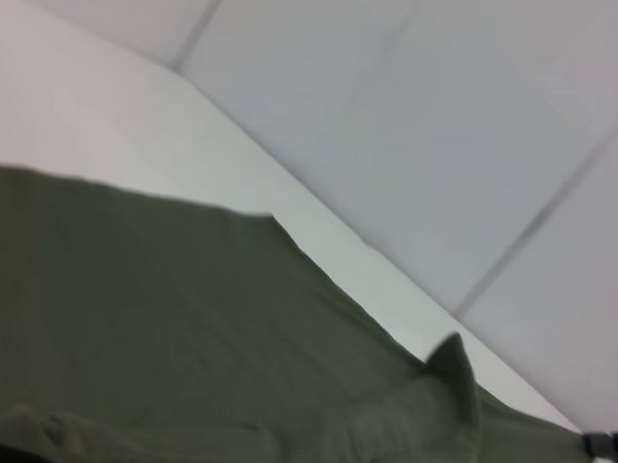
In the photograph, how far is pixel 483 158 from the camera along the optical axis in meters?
0.968

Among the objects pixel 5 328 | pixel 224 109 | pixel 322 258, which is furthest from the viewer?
pixel 224 109

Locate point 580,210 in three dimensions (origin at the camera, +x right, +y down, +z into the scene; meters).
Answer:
(0.377, -0.029, 0.890)

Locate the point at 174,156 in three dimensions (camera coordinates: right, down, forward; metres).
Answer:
(-0.165, -0.093, 0.775)

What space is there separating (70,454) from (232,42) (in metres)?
1.081

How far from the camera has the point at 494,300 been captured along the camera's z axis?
93.7 centimetres

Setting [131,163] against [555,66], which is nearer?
[131,163]

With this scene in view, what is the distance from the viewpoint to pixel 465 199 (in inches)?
38.37

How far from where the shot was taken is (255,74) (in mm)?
1209

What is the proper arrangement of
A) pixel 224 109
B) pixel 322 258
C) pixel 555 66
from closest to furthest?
1. pixel 322 258
2. pixel 555 66
3. pixel 224 109

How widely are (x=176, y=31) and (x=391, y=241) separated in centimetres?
61.4

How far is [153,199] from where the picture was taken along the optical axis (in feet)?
1.960

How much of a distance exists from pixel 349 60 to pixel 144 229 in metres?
0.689

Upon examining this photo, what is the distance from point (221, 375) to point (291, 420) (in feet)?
0.179

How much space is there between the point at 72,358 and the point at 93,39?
872 millimetres

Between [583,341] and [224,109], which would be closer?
[583,341]

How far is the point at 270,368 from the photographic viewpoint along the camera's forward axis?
451 millimetres

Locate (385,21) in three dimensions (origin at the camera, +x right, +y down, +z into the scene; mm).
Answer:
(129, -357, 1081)

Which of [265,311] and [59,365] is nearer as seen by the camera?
[59,365]

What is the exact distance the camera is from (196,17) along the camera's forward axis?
4.143 ft

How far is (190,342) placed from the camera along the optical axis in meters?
0.414

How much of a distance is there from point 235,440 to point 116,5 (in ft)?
3.199

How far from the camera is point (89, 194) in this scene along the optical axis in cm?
51.5
